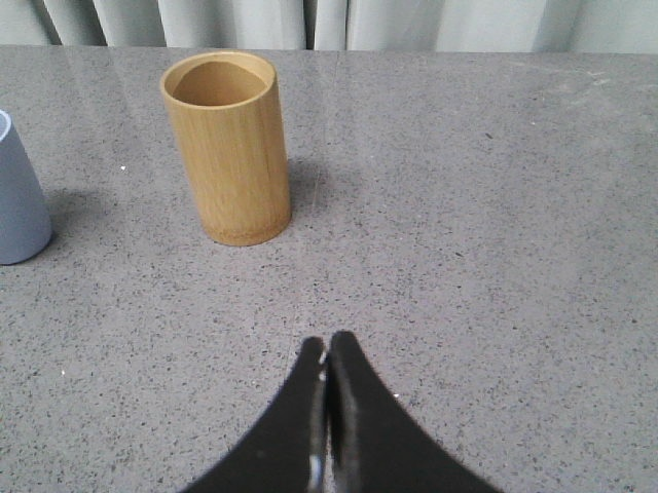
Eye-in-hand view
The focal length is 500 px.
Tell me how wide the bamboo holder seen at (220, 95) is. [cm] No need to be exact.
Roughly 7 cm
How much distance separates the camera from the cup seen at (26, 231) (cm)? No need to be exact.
Roughly 39 cm
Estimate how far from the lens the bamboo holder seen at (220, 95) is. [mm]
Roughly 395 mm
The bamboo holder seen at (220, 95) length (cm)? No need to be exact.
Roughly 15 cm
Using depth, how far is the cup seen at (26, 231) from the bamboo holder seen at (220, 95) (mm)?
Roughly 181 mm
